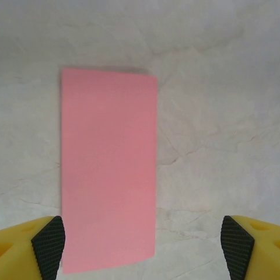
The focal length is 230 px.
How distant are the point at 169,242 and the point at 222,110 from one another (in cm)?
17.9

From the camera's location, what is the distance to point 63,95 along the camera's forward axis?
0.213 meters

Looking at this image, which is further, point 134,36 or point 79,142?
point 134,36

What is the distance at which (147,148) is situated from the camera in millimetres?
254

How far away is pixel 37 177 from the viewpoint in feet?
0.673

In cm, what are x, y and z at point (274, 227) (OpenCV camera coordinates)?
(4.5, 2.9, 7.6)

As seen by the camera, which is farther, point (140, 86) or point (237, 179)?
point (237, 179)

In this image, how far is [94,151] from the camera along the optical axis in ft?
0.746

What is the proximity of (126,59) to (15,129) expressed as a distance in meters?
0.127

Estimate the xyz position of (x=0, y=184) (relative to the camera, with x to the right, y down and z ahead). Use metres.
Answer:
(-0.118, 0.037, 0.192)

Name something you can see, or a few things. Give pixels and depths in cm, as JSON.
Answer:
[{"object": "paper", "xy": [108, 169], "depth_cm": 23.5}]

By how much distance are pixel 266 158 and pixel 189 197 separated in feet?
0.497

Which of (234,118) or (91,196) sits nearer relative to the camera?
(91,196)

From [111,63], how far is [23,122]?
0.101 m

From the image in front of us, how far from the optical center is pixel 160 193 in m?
0.263

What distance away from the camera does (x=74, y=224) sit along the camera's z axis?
0.221 meters

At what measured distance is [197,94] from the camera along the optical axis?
282mm

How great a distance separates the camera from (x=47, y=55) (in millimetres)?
205
